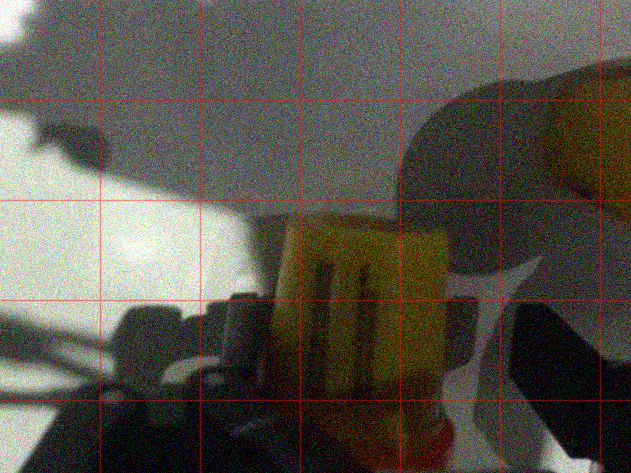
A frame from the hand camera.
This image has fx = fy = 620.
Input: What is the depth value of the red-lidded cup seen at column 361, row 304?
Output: 12.9 centimetres
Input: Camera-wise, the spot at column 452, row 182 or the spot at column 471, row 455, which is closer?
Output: the spot at column 452, row 182
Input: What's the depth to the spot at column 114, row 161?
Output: 15.1 centimetres
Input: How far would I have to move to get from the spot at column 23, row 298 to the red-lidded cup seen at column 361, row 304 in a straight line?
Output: 9.0 centimetres
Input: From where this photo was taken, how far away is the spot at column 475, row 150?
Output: 16.8 centimetres
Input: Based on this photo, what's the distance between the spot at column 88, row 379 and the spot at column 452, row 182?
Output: 11.2 centimetres
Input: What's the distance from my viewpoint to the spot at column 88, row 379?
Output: 16.7 centimetres
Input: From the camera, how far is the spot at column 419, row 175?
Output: 16.7 centimetres
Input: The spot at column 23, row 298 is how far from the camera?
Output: 15.7 centimetres
